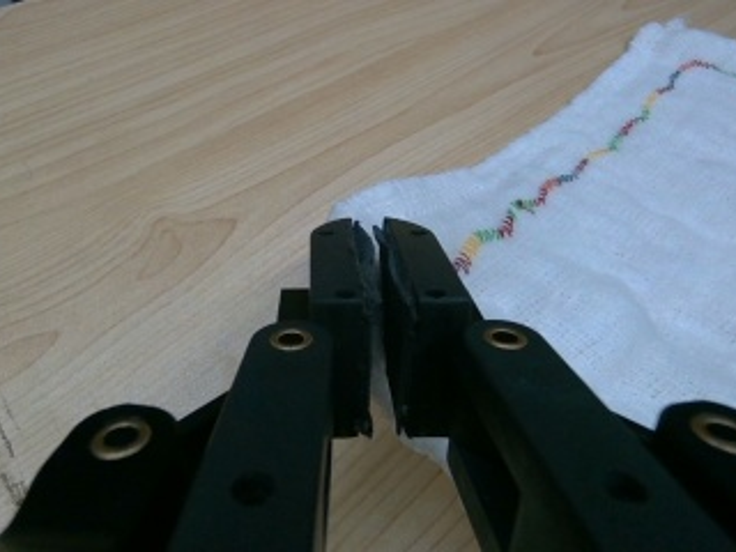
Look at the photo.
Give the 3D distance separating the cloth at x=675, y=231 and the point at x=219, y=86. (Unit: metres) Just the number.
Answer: 0.192
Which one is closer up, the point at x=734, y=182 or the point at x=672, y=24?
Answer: point at x=734, y=182
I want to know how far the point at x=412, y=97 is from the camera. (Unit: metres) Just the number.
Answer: 0.222
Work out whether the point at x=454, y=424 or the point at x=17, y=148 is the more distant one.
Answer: point at x=17, y=148
